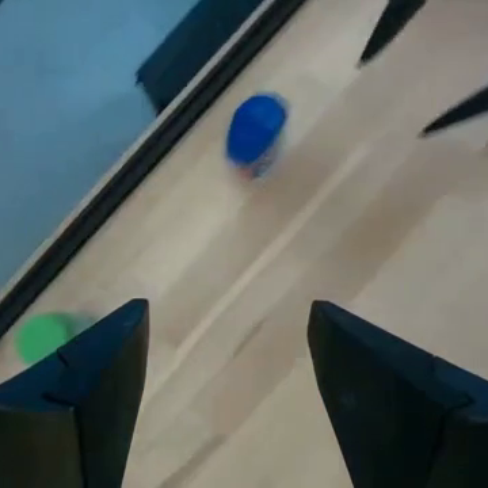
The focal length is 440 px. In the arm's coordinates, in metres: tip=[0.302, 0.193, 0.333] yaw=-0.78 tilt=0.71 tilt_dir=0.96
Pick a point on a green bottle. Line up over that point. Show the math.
Green bottle: pixel (46, 336)
Where the gripper would land: (254, 383)
Offset right in the picture: about -0.165 m
Offset up in the picture: about 0.033 m
Picture right, in the arm's axes = (cos(yaw), sin(yaw)) = (cos(-0.78), sin(-0.78)) = (0.711, -0.703)
Picture up, in the arm's axes = (-sin(yaw), cos(yaw)) = (0.703, 0.711)
Move = offset right * picture right + offset up * picture up = -0.165 * (0.711, -0.703) + 0.033 * (0.703, 0.711) = (-0.094, 0.139) m
New position = tip + move = (0.302, 0.193) + (-0.094, 0.139) = (0.208, 0.332) m
Distance to move = sqrt((-0.094)^2 + 0.139^2) = 0.168 m
Lined up already (within 0.02 m)? 0.168 >= 0.02, so no
